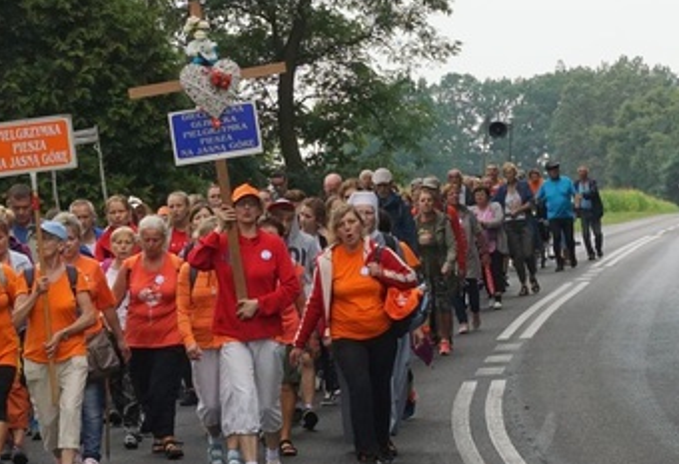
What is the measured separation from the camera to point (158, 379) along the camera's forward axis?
1434 cm

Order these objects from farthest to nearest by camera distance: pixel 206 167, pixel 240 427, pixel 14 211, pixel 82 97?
1. pixel 206 167
2. pixel 82 97
3. pixel 14 211
4. pixel 240 427

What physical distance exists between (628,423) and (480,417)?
1.38 metres

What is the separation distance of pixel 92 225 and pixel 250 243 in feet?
14.8

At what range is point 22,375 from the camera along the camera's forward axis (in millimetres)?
14130

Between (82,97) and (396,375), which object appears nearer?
(396,375)

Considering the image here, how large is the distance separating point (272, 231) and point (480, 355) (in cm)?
785

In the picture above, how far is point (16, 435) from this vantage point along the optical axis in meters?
14.1

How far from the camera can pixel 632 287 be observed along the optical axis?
28.7m

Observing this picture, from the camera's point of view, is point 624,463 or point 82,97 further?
point 82,97

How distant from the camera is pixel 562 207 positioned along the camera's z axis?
32003mm

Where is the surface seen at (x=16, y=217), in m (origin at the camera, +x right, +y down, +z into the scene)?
(-2.74, -0.13, 15.85)

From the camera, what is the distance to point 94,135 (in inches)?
844

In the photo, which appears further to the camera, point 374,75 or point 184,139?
point 374,75

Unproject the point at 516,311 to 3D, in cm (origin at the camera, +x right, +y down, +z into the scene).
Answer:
(246, 110, 2577)

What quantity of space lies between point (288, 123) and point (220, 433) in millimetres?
34867

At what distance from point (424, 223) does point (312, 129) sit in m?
30.1

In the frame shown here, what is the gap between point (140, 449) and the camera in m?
15.0

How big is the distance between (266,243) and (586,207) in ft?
80.1

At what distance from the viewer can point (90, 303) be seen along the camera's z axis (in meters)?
13.0

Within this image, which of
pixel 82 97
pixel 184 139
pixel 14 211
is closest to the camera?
pixel 14 211

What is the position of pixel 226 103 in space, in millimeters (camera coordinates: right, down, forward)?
(-1058, -1208, 17413)

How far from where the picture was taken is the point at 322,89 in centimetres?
5042
